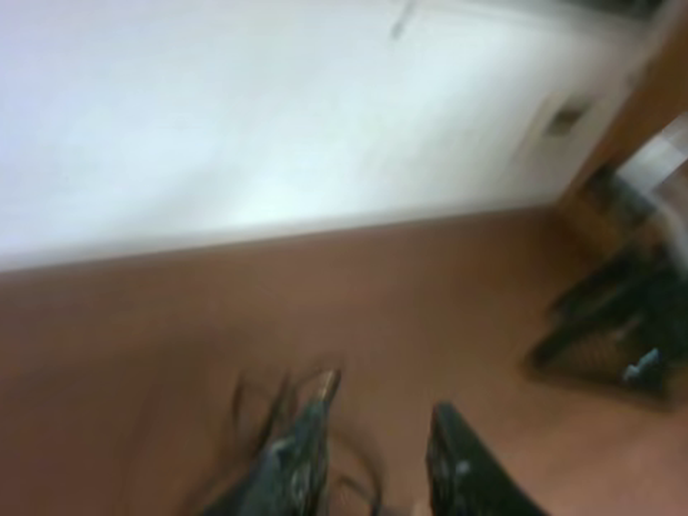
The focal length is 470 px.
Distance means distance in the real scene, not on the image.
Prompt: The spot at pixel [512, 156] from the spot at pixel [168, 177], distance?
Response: about 0.593m

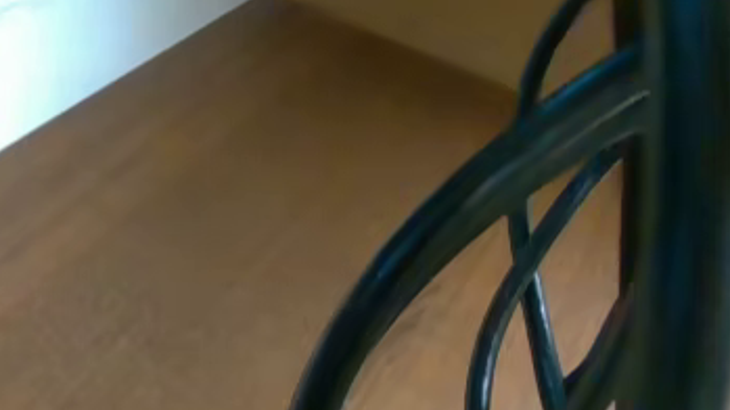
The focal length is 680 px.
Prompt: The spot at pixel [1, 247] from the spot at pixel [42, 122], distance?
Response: about 0.171m

